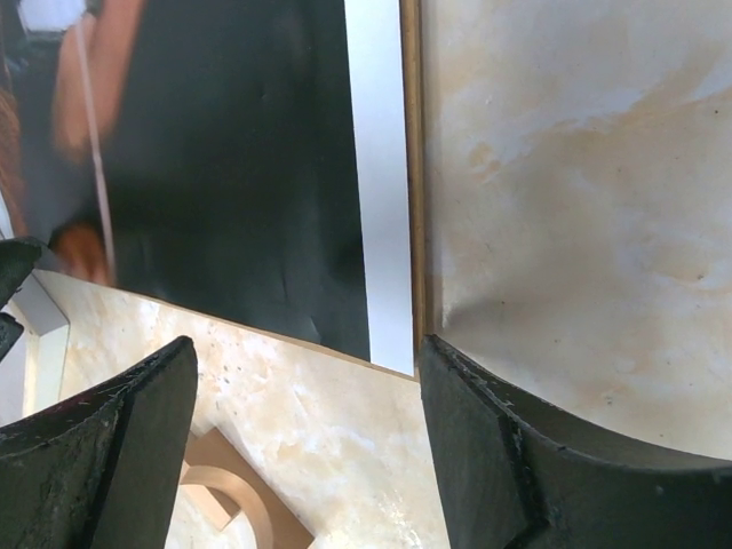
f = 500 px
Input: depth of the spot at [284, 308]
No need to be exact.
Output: About 181 mm.
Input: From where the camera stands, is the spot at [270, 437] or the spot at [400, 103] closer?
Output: The spot at [400, 103].
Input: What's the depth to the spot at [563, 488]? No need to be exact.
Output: About 66 mm.
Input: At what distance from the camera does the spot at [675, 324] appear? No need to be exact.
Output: About 118 mm.
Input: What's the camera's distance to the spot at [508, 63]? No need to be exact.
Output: About 117 mm.
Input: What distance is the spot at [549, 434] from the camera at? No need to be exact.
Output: About 81 mm.
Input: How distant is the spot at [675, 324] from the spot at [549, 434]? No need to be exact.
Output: About 57 mm.
